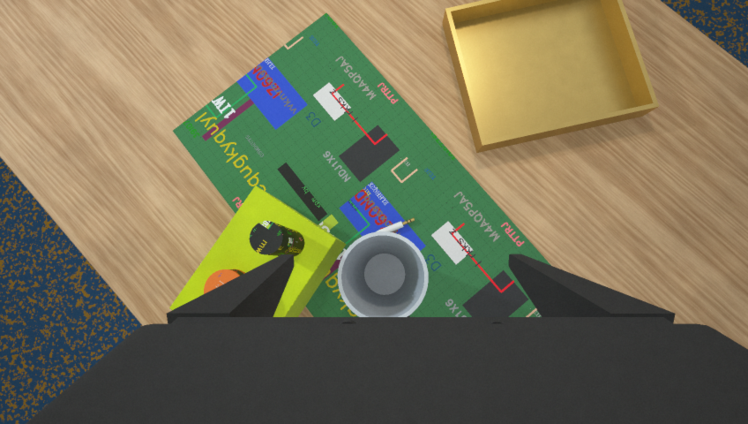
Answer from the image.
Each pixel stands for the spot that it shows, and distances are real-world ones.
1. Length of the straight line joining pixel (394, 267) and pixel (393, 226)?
4 cm.
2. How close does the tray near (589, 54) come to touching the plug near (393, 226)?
10 cm.
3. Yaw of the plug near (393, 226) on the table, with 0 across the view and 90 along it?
22°.
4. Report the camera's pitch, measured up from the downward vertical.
9°.
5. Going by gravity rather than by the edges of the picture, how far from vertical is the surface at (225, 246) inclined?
90°.
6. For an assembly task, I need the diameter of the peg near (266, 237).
2 cm.
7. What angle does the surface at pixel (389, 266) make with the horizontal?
0°.
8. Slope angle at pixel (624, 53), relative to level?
89°.
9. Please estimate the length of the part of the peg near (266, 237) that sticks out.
7 cm.
